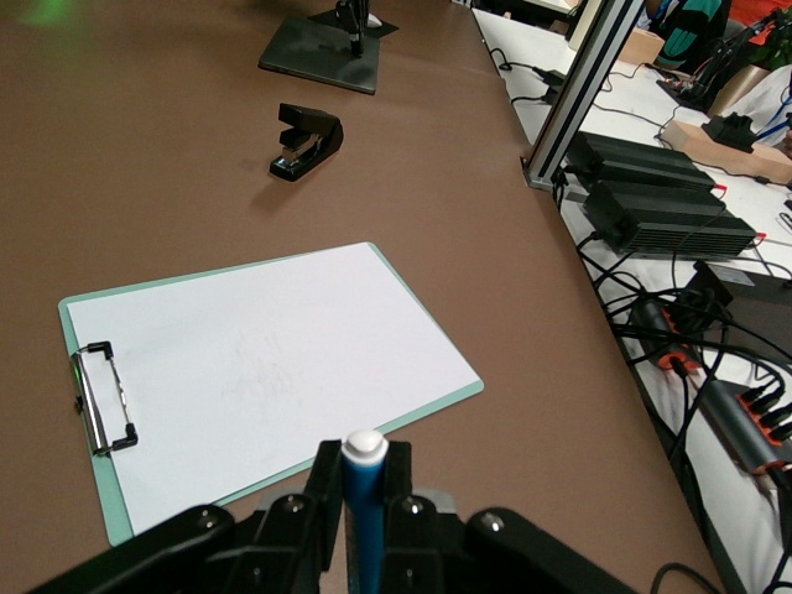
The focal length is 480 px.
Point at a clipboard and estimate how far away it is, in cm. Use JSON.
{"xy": [245, 364], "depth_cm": 39.8}
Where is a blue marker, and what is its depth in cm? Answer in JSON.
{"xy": [364, 451], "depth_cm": 14.0}
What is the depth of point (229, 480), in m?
0.33
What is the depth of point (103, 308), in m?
0.40
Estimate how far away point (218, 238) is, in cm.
50.2
